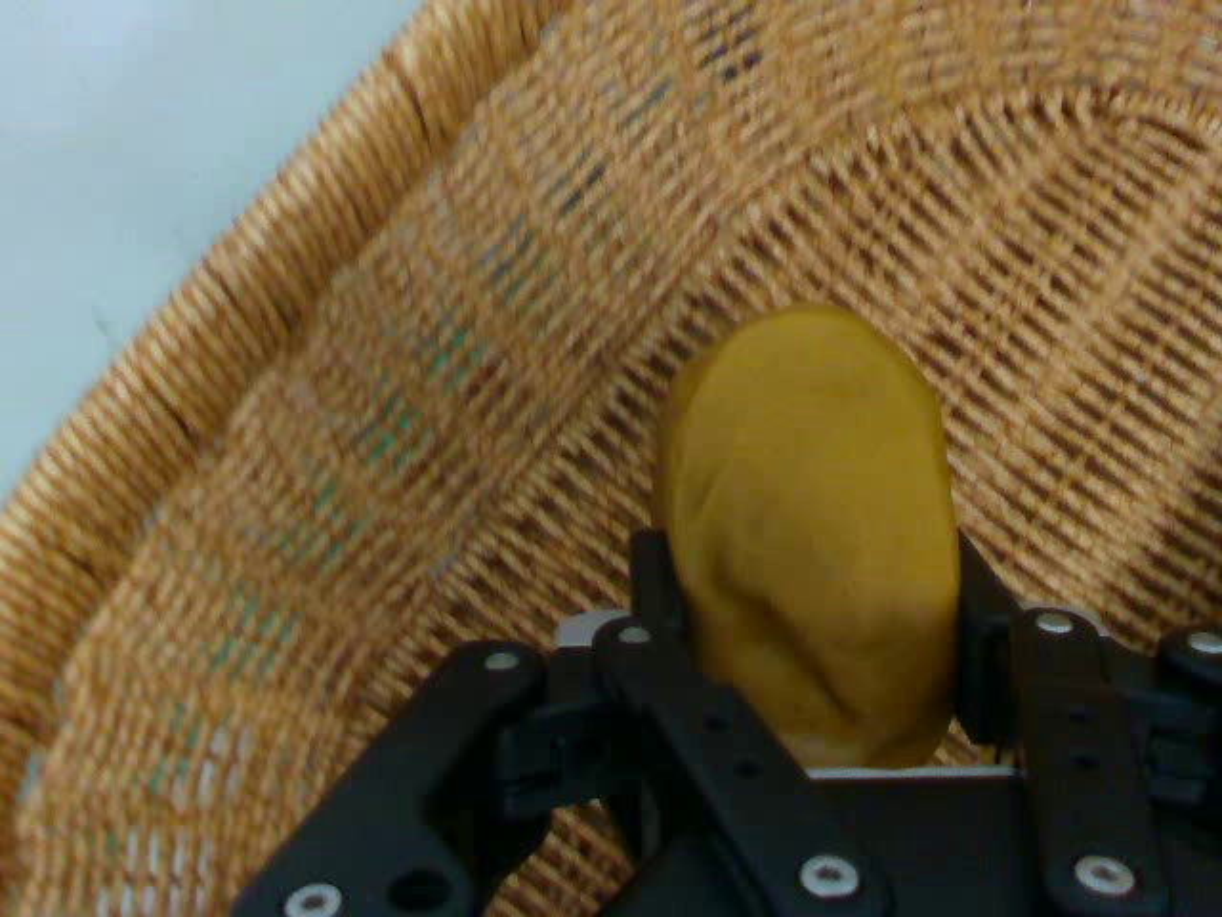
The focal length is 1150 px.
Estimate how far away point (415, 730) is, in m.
0.13
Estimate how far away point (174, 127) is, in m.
0.29
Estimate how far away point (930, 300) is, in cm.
24.0
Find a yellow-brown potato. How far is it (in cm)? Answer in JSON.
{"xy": [812, 526], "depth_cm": 16.7}
